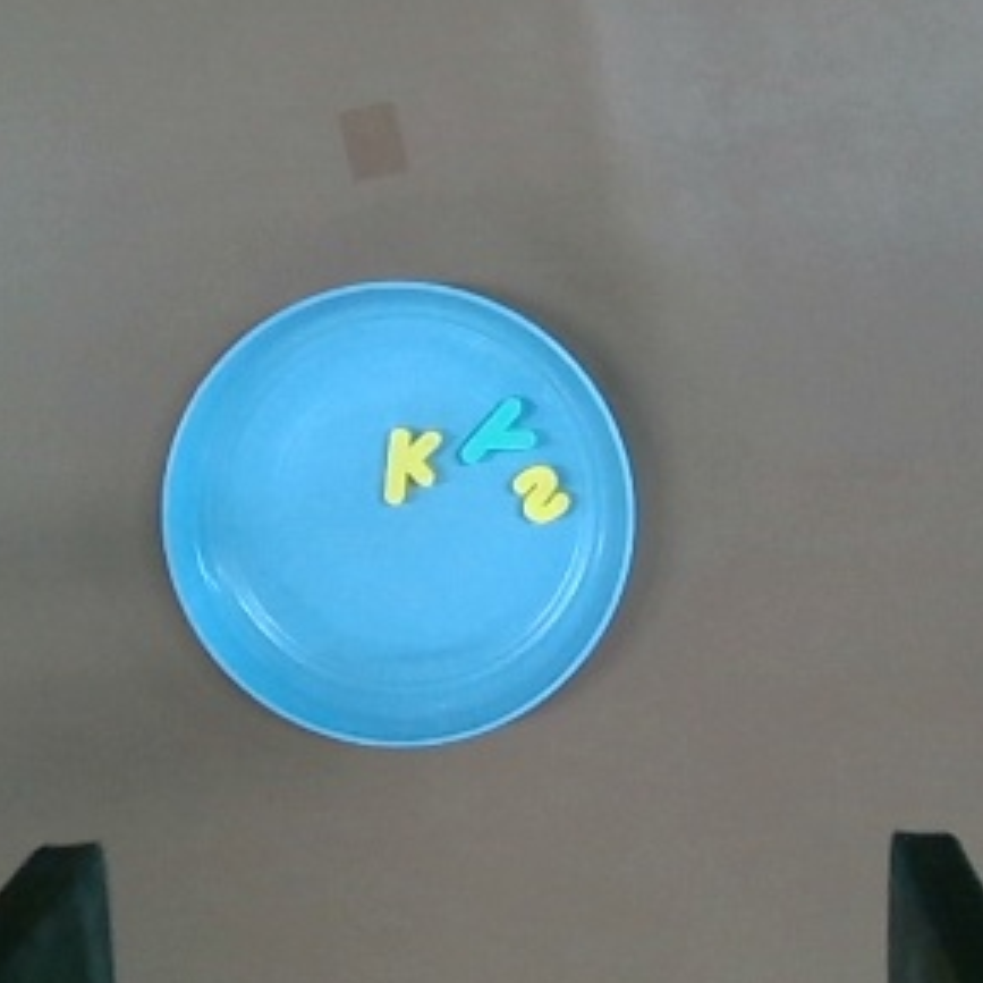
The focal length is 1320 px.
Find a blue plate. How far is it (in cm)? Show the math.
Location: (423, 620)
Edges: (164, 513), (634, 513)
Apparent size = 634 − 164 = 470 px
Physical size ≈ 19.7 cm
Depth = focal length × physical size ÷ apparent size = 1320 × 19.7 ÷ 470 = 55.3 cm
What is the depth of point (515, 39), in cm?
56.4
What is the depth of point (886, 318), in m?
0.578
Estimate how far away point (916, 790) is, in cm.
59.3
